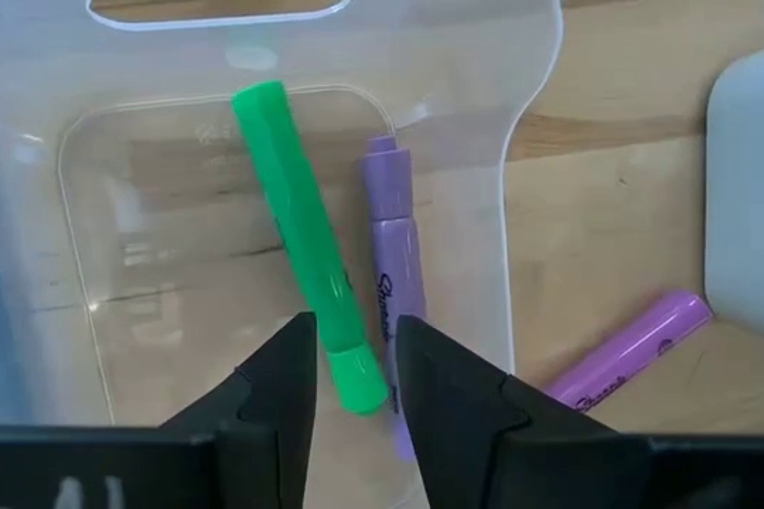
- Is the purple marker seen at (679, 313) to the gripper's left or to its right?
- right
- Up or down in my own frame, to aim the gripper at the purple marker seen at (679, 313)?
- down
